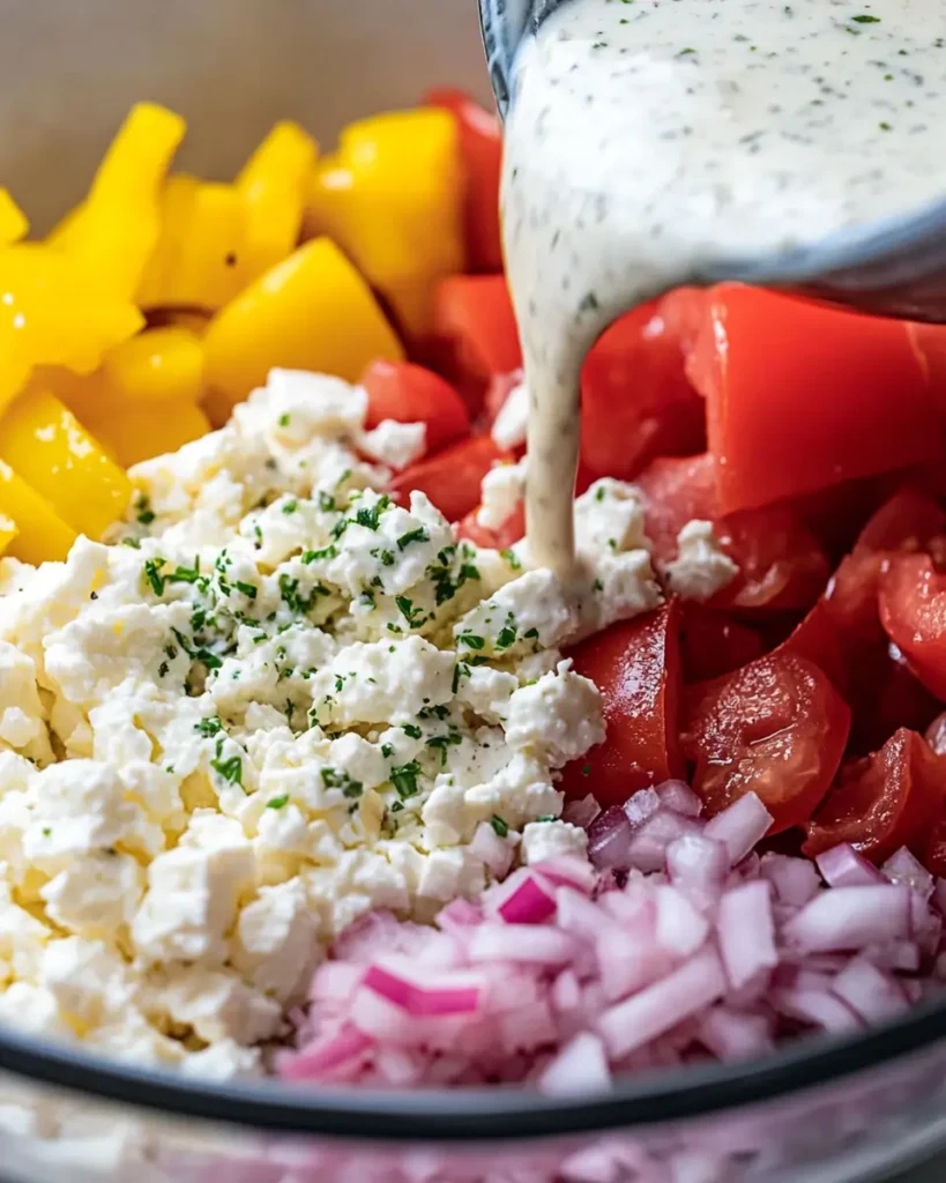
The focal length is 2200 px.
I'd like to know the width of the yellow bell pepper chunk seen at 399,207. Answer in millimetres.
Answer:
About 22mm.
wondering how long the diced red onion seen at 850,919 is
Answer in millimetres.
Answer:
About 14mm.
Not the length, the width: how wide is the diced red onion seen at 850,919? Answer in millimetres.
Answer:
About 7mm.
